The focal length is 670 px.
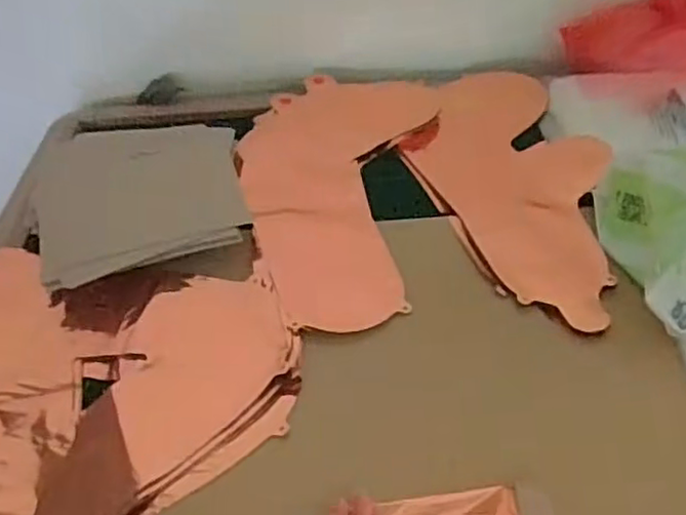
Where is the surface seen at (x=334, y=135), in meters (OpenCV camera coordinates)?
(-0.010, -0.152, 0.839)

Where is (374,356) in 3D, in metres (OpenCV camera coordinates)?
(0.029, 0.089, 0.600)

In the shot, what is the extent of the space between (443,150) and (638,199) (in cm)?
24.5

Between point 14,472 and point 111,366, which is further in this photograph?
point 111,366

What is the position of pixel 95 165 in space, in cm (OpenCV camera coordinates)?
(-28.1, -10.4, 76.3)

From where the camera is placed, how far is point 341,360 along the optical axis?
0.595 m

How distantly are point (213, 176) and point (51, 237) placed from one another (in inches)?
7.23

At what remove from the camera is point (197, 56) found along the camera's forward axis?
0.951 meters

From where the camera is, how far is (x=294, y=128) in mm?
846

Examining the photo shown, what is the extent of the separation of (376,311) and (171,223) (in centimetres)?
24.4

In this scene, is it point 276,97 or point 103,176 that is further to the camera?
point 276,97

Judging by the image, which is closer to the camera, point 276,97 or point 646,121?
point 646,121

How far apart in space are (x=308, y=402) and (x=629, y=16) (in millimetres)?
658

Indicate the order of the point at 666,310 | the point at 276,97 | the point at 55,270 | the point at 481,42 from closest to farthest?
the point at 666,310, the point at 55,270, the point at 276,97, the point at 481,42

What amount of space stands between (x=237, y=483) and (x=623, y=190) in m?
0.475

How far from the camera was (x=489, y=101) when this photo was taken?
88.1 centimetres

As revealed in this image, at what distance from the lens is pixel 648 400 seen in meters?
0.554

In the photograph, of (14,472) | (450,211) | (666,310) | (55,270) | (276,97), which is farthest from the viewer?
(276,97)

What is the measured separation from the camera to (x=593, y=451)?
546 mm

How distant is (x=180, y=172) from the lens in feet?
2.498

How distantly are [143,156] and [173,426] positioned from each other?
355 mm

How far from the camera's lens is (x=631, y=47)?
873 millimetres

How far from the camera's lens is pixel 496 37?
3.284 ft
